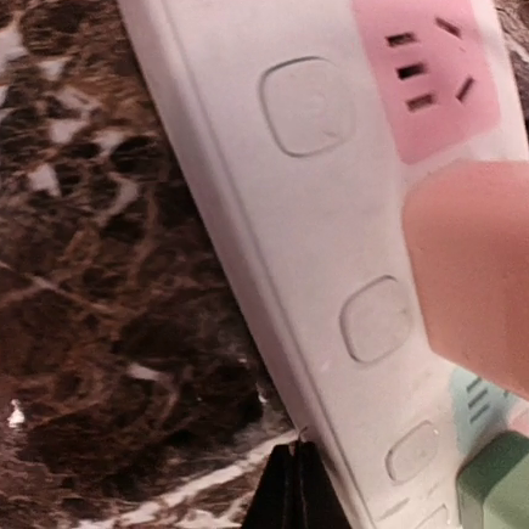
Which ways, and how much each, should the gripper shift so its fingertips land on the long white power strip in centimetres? Right: 0 cm, then up: 8 cm, then forward: 1 cm.
